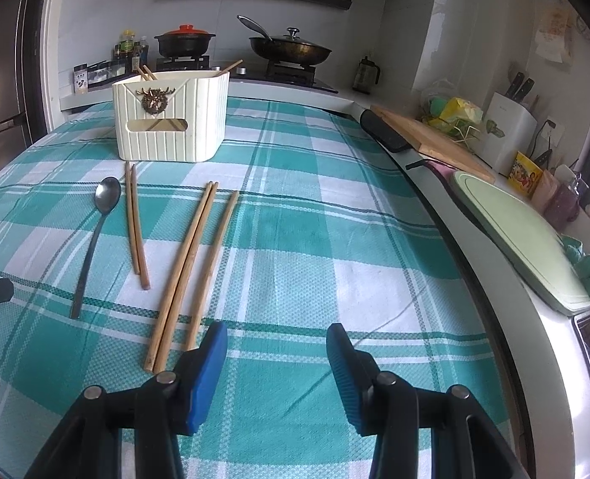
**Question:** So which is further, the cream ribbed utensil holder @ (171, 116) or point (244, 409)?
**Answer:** cream ribbed utensil holder @ (171, 116)

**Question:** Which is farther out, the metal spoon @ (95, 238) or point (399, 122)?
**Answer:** point (399, 122)

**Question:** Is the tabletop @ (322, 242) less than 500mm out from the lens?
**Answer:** Yes.

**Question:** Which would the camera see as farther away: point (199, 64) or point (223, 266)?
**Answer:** point (199, 64)

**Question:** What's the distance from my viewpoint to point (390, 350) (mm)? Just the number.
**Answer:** 180

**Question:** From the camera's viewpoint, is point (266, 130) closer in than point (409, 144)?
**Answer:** No.

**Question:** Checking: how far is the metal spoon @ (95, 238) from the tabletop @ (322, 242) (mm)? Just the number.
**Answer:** 233

